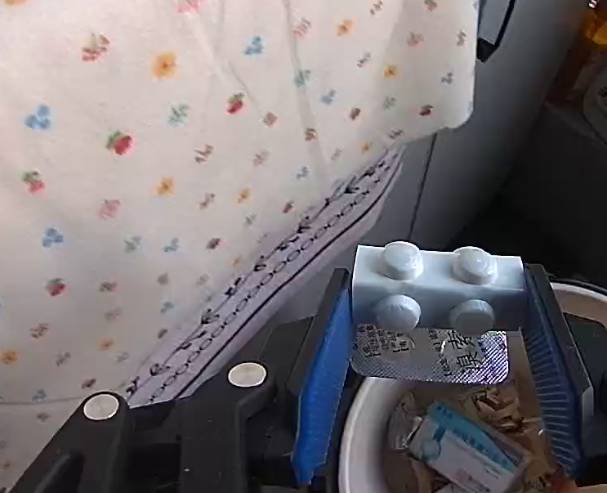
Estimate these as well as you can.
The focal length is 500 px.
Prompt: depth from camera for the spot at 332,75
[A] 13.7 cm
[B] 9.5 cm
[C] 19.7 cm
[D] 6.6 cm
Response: C

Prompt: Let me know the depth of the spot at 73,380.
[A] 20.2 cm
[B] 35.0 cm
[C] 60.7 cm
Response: A

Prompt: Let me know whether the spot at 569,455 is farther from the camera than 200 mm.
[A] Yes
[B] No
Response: B

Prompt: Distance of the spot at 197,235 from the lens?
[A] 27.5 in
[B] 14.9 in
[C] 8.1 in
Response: C

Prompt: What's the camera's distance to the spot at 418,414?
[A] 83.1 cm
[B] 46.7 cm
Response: B

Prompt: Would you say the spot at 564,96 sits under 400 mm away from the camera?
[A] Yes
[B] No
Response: B

